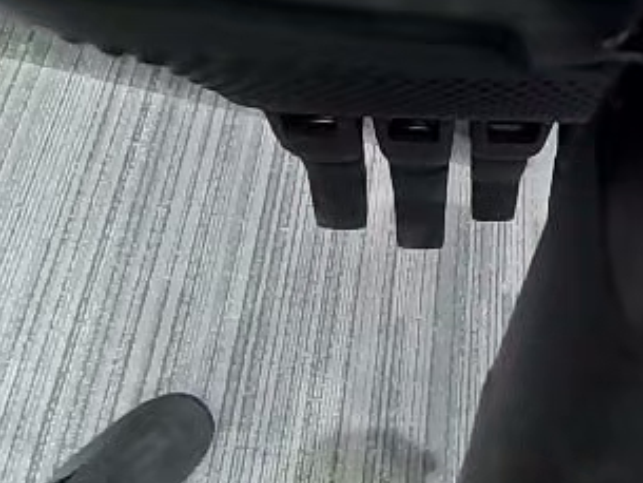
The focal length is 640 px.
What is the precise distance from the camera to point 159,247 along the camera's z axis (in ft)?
2.052

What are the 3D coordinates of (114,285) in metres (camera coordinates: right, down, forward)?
(-0.168, 0.038, 0.608)

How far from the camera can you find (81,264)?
2.006 ft

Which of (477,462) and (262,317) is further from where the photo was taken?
(262,317)

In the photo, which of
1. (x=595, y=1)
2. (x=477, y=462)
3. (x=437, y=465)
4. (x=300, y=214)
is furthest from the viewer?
(x=300, y=214)

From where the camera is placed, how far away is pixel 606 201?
0.058 meters

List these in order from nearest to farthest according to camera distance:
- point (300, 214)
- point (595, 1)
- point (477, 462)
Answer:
point (595, 1)
point (477, 462)
point (300, 214)

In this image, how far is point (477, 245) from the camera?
67.1 centimetres

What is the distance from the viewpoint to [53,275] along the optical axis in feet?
1.988

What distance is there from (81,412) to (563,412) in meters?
0.554

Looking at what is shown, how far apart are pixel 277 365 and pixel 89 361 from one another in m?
0.143

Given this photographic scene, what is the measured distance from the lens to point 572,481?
0.224 feet

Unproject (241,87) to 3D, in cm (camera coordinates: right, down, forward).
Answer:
(-0.9, -1.8, 7.9)

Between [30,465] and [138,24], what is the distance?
557mm

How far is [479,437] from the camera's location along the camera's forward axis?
88mm

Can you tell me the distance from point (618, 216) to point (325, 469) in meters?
0.546

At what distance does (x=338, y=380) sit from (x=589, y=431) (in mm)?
542

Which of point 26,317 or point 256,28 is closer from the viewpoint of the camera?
point 256,28

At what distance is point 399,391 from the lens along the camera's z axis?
597mm

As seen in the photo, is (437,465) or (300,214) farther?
(300,214)

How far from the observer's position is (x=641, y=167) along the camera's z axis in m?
0.055

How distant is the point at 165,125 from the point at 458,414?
0.392 meters

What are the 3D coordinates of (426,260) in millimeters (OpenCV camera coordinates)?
(106, 20, 655)
